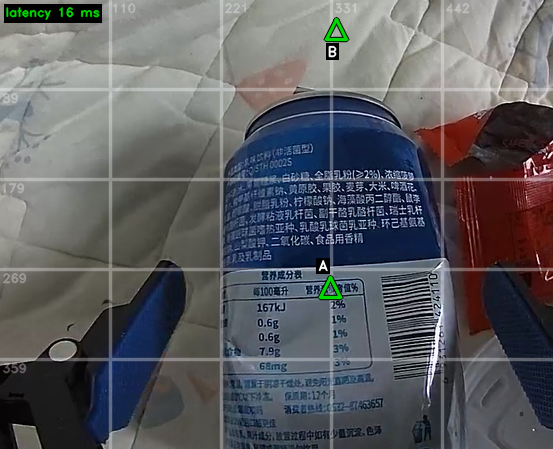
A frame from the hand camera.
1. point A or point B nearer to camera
Point A
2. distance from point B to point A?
11.7 cm
